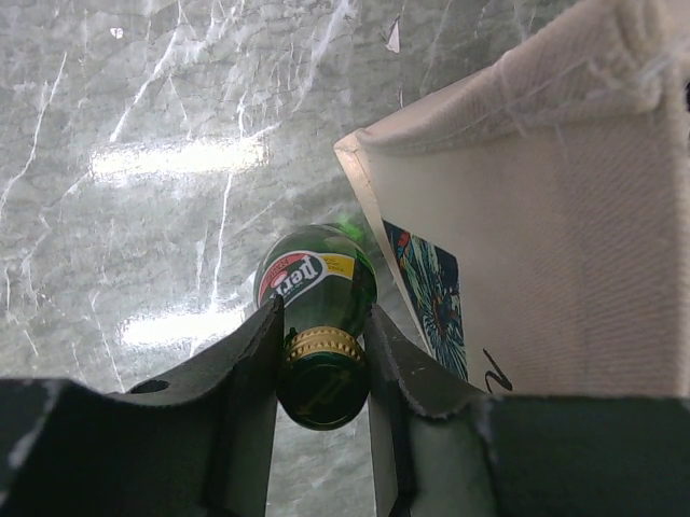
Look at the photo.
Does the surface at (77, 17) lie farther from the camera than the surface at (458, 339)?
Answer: Yes
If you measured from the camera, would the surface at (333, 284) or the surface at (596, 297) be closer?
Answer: The surface at (596, 297)
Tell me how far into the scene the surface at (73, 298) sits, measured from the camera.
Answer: 28.8 cm
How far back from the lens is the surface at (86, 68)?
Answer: 26.4 cm
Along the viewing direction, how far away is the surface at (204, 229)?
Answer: 29.0 cm
